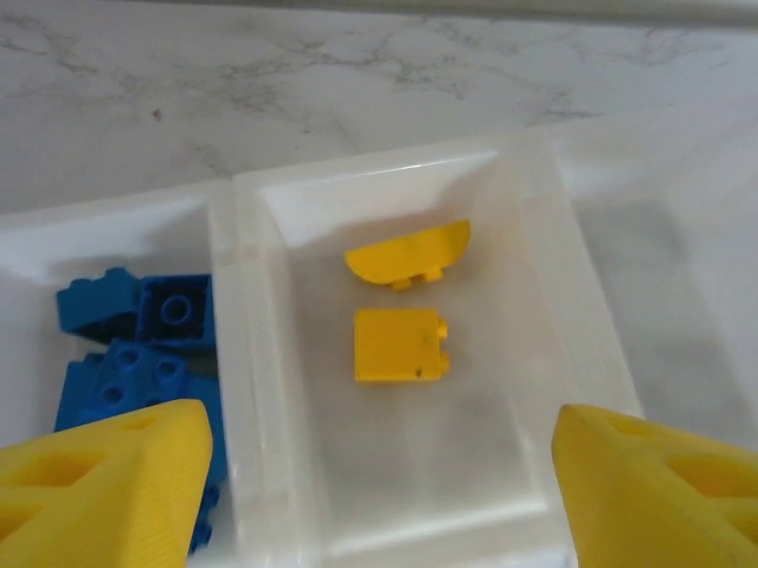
Compared with 2 centimeters, is the small yellow plastic brick at column 396, row 340 narrower?
a: No b: Yes
a: No

i want the small yellow plastic brick at column 396, row 340 where the yellow curved lego at column 387, row 263 is. how far left/right, up/down and forward/back in camera terms?
a: left by 0.3 centimeters, up by 3.6 centimeters, forward by 1.3 centimeters b: left by 0.3 centimeters, down by 3.6 centimeters, forward by 1.3 centimeters
a: left by 0.3 centimeters, up by 3.6 centimeters, forward by 1.3 centimeters

Is the yellow curved lego at column 387, row 263 less wide than 5 centimeters?
a: Yes b: No
a: Yes

